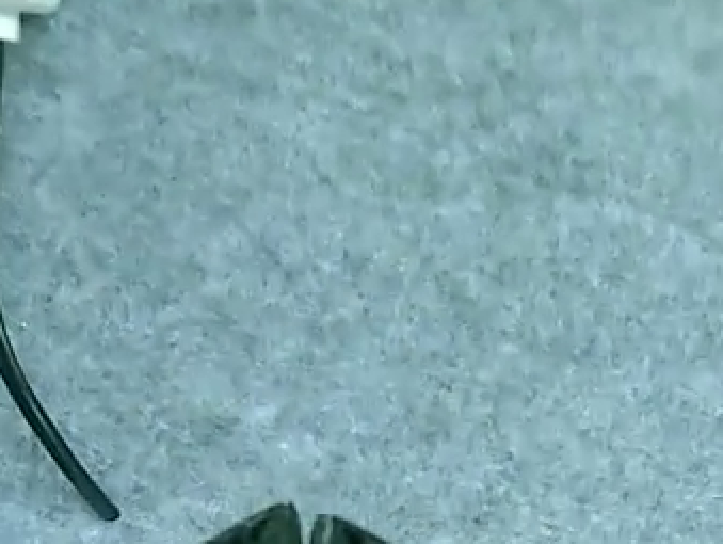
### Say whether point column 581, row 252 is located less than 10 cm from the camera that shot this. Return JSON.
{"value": false}

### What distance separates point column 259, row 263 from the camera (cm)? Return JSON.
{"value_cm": 24.5}

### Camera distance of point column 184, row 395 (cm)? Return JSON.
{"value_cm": 24.7}

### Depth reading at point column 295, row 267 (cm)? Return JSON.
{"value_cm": 24.6}

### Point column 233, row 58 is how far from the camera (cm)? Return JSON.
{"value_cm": 24.0}

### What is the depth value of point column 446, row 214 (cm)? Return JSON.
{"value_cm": 24.8}

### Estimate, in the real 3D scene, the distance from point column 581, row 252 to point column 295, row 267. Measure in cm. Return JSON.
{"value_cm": 7.5}

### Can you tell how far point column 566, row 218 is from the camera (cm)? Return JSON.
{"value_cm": 25.2}

